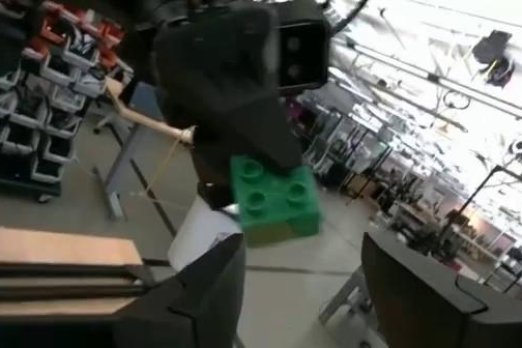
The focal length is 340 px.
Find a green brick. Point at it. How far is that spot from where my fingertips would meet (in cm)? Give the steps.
Where the fingertips would meet: pixel (303, 245), depth: about 10.9 cm
Green brick: pixel (274, 196), depth: about 12.8 cm
Ahead = object depth - fingertip depth = 12.8 - 10.9 = 1.9 cm
Right of the fingertips: about -0.9 cm
Down from the fingertips: about -1.6 cm
Total distance = sqrt(ahead^2 + right^2 + down^2) = sqrt(1.9^2 + (-0.9)^2 + (-1.6)^2) = 2.6 cm
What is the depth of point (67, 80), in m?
1.801
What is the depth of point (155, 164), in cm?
362.5
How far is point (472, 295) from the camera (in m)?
0.063
